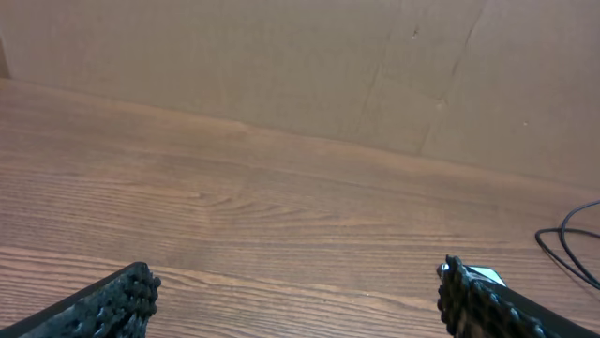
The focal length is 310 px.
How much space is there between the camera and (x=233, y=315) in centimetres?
25.9

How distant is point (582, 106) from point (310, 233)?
0.650m

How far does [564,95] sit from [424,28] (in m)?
0.334

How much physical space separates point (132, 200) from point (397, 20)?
1.654ft

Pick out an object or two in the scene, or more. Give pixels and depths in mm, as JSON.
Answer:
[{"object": "cardboard wall", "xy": [282, 75], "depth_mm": 573}]

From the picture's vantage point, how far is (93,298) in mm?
70

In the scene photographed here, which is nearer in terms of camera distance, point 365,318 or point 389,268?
point 365,318

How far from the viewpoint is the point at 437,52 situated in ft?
1.836

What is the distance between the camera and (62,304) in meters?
0.066

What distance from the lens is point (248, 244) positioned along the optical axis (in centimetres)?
33.5

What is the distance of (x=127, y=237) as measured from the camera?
308 millimetres

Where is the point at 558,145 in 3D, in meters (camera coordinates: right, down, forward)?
(0.563, -0.054, 0.659)

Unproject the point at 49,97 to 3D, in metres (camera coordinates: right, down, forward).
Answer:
(-0.450, -0.129, 0.539)

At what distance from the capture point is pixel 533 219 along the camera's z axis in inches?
20.35

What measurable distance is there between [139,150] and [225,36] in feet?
0.818

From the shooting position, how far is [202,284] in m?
0.280

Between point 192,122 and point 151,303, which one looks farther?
point 192,122

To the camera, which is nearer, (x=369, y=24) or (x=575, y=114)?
(x=369, y=24)
